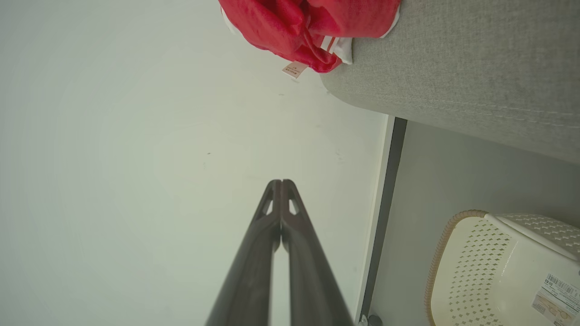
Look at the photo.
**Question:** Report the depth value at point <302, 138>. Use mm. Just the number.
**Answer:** 626

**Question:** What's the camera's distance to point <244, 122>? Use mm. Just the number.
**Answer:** 588

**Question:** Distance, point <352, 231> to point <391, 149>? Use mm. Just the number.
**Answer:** 320

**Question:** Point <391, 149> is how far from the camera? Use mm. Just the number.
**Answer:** 661

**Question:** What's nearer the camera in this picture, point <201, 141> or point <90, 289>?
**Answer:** point <201, 141>

